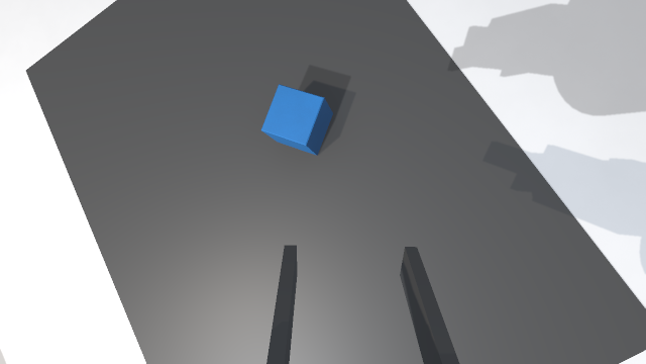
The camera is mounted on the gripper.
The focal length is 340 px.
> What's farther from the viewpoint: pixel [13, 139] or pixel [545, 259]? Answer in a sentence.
Measured from the camera, the farther of pixel [13, 139] and pixel [545, 259] is pixel [13, 139].
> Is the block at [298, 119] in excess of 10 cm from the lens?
Yes.
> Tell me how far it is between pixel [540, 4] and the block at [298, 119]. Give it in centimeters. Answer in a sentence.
The block at [298, 119] lies at a distance from pixel [540, 4] of about 20.8 cm.
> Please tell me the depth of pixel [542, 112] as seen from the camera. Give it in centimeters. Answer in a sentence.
In this image, the depth of pixel [542, 112] is roughly 25.2 cm.
